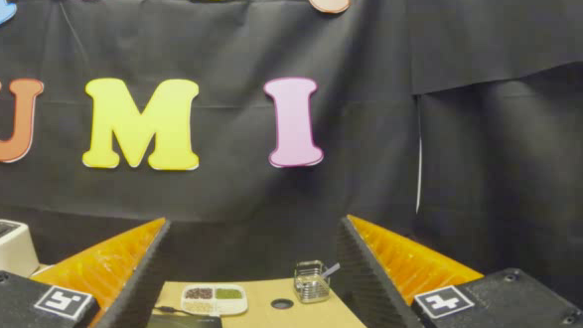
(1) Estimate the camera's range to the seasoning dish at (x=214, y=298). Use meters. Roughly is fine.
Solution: 0.75 m.
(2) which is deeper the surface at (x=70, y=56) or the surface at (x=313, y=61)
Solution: The surface at (x=313, y=61).
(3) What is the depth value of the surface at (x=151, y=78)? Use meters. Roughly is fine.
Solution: 0.92 m.
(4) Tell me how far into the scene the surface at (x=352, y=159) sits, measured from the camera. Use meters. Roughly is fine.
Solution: 1.12 m.
